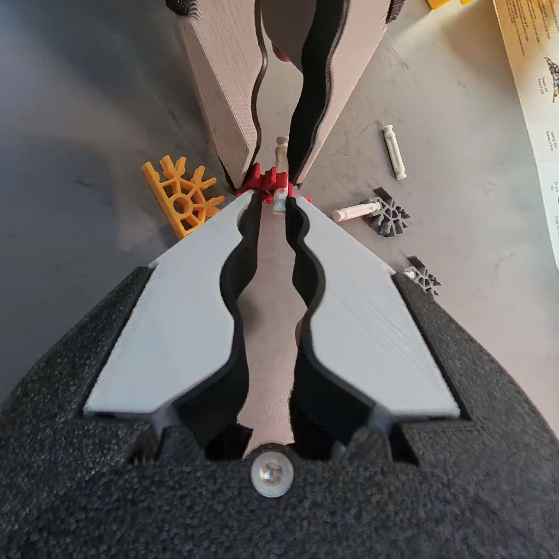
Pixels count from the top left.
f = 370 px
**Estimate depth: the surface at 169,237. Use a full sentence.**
The surface at 169,237 has a depth from the camera of 136 mm.

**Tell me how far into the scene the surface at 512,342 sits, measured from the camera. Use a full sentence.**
The distance between the camera and the surface at 512,342 comes out to 291 mm.

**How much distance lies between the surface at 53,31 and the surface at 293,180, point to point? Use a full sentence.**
Taking depth into account, the surface at 53,31 and the surface at 293,180 are 100 mm apart.

